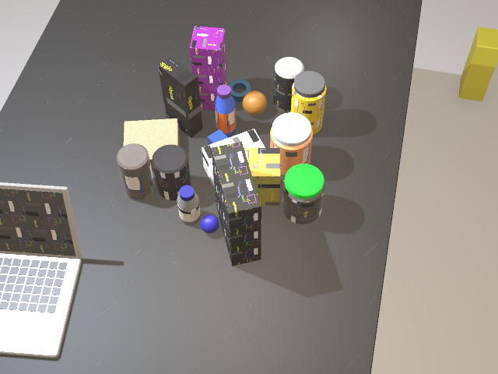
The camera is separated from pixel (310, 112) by 1.59 metres.
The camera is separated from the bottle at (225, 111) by 1.59 metres.
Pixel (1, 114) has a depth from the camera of 1.71 metres.
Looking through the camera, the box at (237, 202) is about 1.32 metres away.
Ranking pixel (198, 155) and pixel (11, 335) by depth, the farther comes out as pixel (198, 155).
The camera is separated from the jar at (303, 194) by 1.45 metres.
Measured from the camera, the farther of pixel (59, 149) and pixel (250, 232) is pixel (59, 149).
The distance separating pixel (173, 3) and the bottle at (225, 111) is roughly 0.48 metres.
